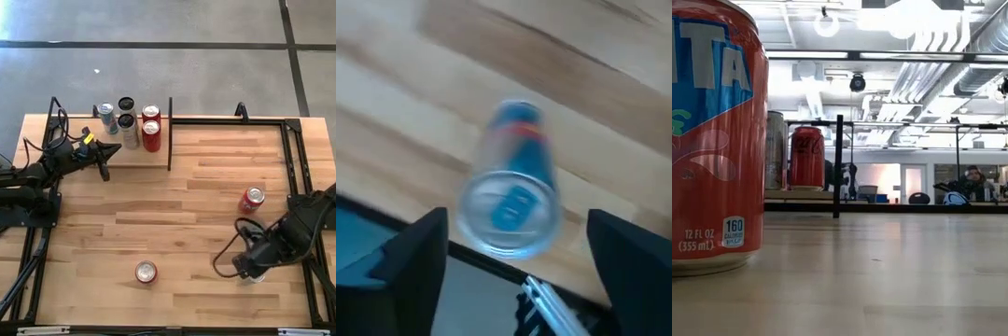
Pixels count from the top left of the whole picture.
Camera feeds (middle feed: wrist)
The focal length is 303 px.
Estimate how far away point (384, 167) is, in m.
0.301
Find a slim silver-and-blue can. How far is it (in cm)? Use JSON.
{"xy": [510, 182], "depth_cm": 14.6}
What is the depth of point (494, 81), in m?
0.253
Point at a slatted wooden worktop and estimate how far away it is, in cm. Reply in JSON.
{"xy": [613, 111], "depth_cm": 25.3}
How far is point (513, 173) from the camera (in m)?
0.145
